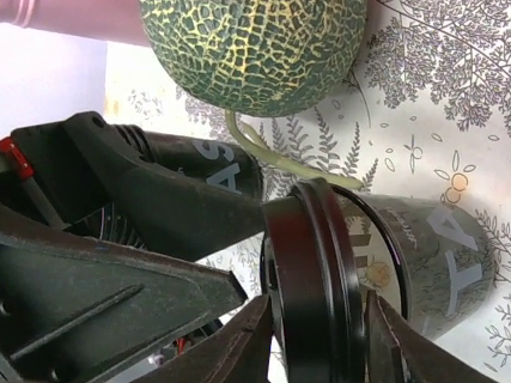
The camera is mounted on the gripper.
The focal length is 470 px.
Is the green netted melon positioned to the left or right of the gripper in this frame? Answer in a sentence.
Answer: Pretty sure it's left.
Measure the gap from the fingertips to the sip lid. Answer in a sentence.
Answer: It's 1.3 cm.
